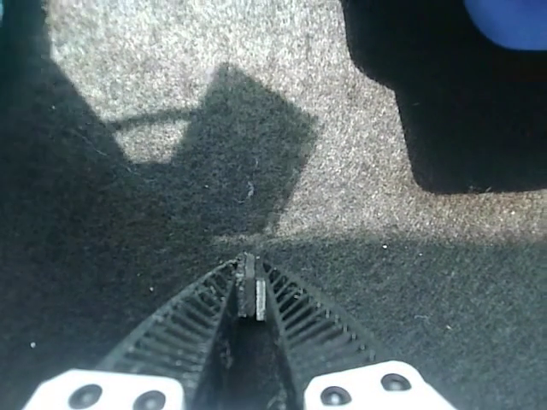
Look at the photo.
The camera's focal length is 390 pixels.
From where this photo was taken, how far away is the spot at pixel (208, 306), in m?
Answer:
0.10 m.
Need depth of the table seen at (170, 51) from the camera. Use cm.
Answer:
13 cm.
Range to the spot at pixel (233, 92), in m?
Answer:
0.13 m.
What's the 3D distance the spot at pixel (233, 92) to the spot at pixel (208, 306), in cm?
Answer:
7 cm.
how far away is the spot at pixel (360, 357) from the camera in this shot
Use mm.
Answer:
85 mm.
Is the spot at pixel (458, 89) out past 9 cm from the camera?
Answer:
Yes.
